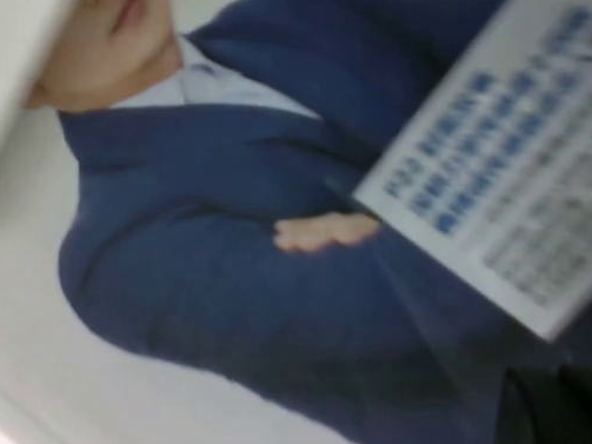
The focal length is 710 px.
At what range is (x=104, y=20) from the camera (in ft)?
0.515

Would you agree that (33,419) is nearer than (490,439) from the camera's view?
No

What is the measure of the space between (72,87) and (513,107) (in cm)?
9.6

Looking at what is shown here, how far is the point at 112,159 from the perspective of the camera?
0.162 meters

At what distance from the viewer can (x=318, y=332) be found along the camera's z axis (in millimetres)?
155

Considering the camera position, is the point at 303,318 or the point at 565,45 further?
the point at 303,318

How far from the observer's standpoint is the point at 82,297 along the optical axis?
0.553 feet

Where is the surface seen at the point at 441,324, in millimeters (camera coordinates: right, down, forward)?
(30, 21, 149)

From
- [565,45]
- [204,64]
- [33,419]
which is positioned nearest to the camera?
[565,45]

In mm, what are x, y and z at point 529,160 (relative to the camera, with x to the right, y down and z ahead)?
(44, -12, 138)

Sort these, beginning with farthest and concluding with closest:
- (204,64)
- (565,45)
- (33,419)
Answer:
(33,419), (204,64), (565,45)

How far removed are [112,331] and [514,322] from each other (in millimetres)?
91

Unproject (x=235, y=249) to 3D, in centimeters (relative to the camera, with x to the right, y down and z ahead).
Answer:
(-1.3, 0.6, 15.8)

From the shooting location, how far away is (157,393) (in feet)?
0.548

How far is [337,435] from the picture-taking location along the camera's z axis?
0.525ft

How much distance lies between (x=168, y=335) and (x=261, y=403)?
0.088 ft

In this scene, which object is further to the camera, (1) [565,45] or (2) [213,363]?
(2) [213,363]

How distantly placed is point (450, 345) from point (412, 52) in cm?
6.0

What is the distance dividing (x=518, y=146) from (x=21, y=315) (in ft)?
0.394

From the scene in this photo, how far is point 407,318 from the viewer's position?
15.0 cm

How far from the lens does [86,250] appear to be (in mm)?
166

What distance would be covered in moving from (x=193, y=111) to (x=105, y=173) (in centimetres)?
2.6

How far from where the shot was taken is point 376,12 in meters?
0.146
